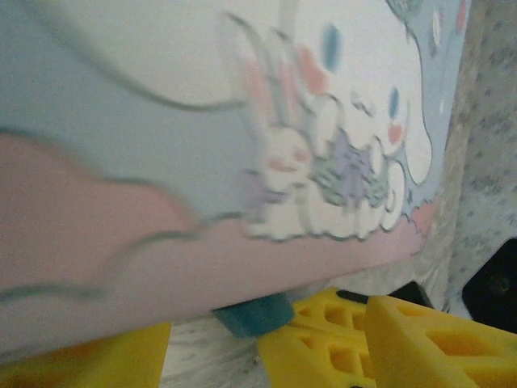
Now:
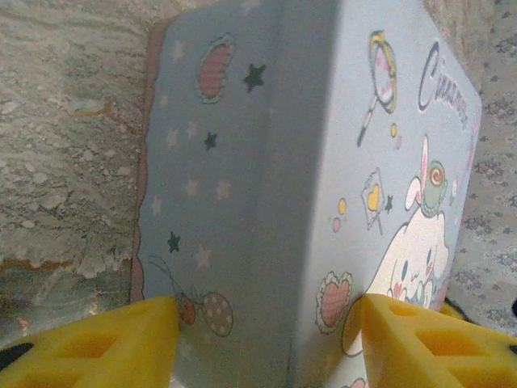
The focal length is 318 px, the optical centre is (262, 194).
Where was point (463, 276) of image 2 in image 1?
[472, 241]
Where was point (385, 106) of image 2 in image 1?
out of view
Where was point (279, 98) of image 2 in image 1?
out of view
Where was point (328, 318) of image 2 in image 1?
moved
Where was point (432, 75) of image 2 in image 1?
out of view
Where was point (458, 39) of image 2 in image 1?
out of view
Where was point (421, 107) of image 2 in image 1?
out of view
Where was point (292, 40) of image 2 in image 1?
out of view
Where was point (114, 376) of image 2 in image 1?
on the gripper
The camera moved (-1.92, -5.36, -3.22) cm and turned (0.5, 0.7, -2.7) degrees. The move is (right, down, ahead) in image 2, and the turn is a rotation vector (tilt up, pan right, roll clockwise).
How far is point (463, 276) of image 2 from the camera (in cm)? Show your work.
Match in image 1: (472, 241)
Lens distortion: small
Corrected for the turn = (472, 241) rotated by (-0.5, -0.7, 2.7) degrees = (464, 253)
Shift in y = 253 − 276 = -23 px
Pixels from centre = 253 − 194 = 59 px
Depth = (focal length × move down − pixels from centre × move ahead) ÷ shift = (318 × (-5.36) − 59 × (-3.22)) ÷ (-23) = (-1704.48 − (-189.98)) ÷ (-23) = -1514.5 ÷ (-23) = 65.8 cm
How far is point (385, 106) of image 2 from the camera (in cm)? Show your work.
Match in image 1: out of view, so can't triangulate
Depth ≈ 7.9 cm
